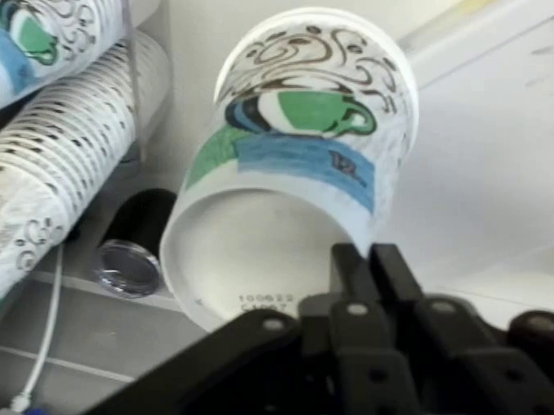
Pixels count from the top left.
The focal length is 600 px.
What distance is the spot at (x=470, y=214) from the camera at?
496 mm
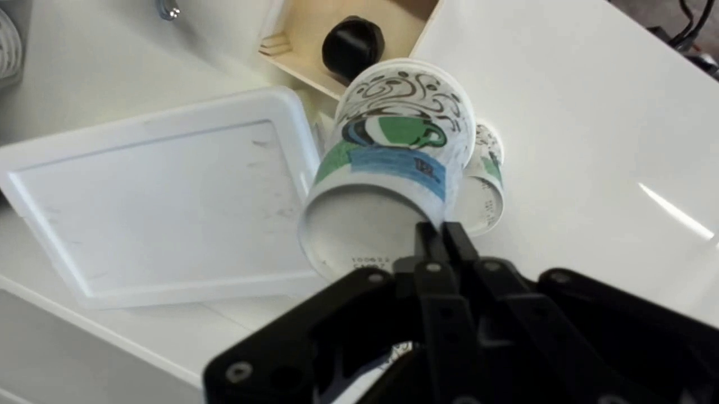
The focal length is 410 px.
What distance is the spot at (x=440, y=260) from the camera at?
133 mm
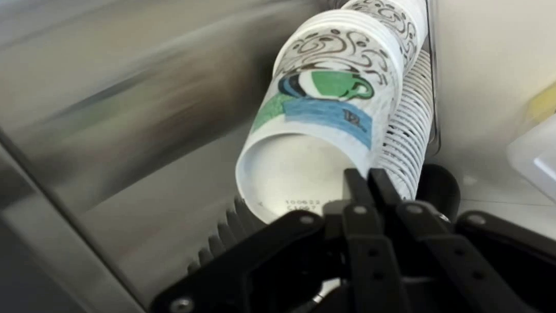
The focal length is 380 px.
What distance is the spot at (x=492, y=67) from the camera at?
460 mm
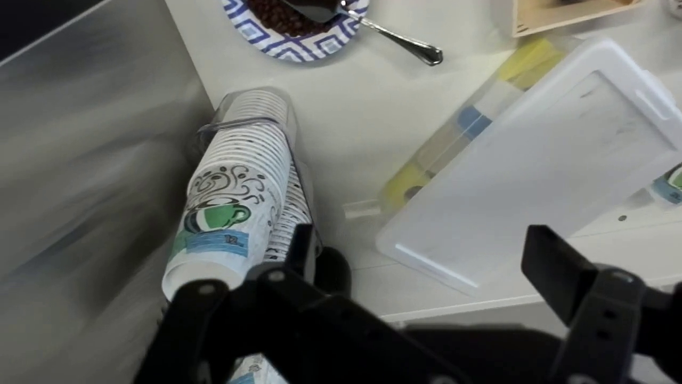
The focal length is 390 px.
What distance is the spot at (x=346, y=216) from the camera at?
631 mm
